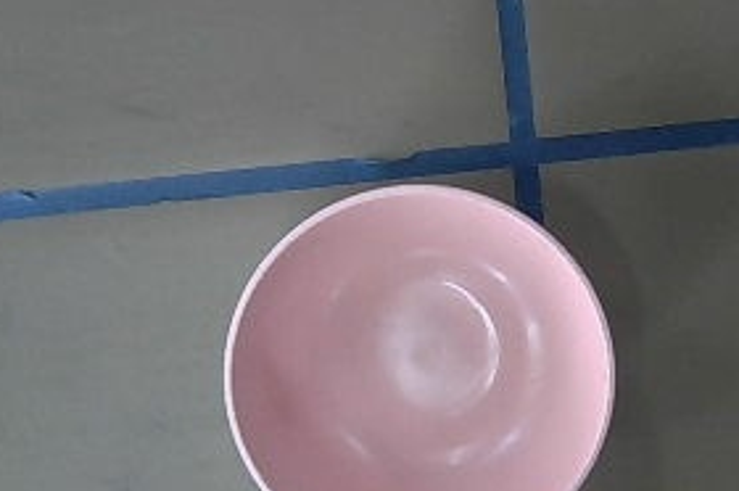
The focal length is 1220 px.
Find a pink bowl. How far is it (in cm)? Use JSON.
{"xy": [415, 349], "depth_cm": 46.3}
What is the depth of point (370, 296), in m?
0.459
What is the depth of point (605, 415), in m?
0.422
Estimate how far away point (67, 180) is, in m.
0.461
